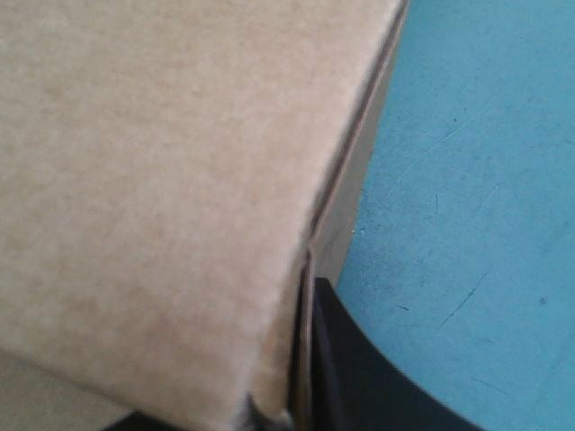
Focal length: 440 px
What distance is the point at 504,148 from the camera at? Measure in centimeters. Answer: 26.8 cm.
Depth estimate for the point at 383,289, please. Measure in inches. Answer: 10.1 in.
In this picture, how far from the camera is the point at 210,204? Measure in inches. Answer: 4.1 in.
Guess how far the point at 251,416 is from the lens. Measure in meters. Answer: 0.065 m.
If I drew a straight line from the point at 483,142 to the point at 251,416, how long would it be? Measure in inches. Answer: 9.9 in.
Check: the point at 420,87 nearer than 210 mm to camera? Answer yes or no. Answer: No.
